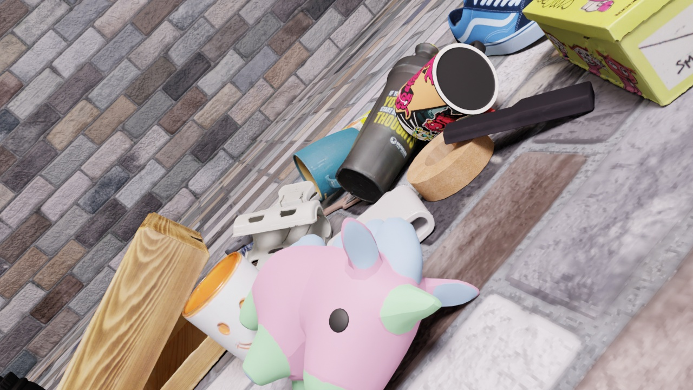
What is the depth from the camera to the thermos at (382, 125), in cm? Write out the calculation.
Edges: (434, 45), (354, 196)
Real size parallel to the image plane ~ 22.8 cm
Size in the image = sqrt((434 - 354)**2 + (196 - 45)**2) = 171 px
Focal length ~ 500 px
Depth = focal length * real size / size in the image = 500 * 22.8 / 171 = 66.7 cm
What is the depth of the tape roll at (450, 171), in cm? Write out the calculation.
Edges: (422, 197), (488, 136)
Real size parallel to the image plane ~ 9.5 cm
Size in the image = sqrt((488 - 422)**2 + (197 - 136)**2) = 90 px
Depth = focal length * real size / size in the image = 500 * 9.5 / 90 = 52.8 cm
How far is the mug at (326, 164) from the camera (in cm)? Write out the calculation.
Edges: (295, 167), (359, 132)
Real size parallel to the image plane ~ 10.9 cm
Size in the image = sqrt((359 - 295)**2 + (167 - 132)**2) = 73 px
Depth = focal length * real size / size in the image = 500 * 10.9 / 73 = 74.7 cm
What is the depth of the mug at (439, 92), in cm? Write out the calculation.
Edges: (395, 115), (493, 66)
Real size parallel to the image plane ~ 12.9 cm
Size in the image = sqrt((493 - 395)**2 + (115 - 66)**2) = 110 px
Depth = focal length * real size / size in the image = 500 * 12.9 / 110 = 58.6 cm
